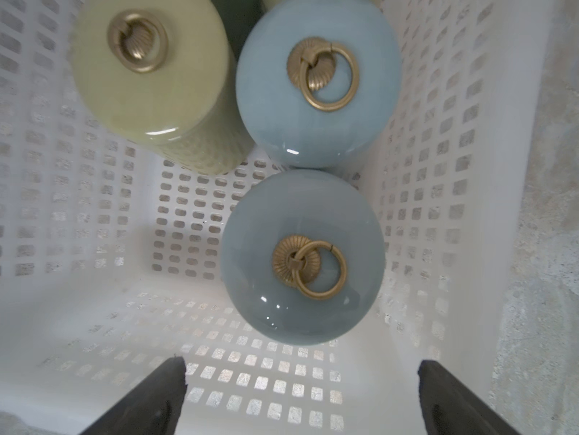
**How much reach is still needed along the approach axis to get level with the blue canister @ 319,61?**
6.6 cm

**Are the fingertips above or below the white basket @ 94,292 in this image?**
Below

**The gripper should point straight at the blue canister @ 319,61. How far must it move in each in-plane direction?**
Right by 0.7 cm, up by 10.2 cm

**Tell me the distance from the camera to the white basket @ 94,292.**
18.8 cm

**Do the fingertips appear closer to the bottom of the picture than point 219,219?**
Yes

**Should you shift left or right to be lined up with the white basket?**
Left

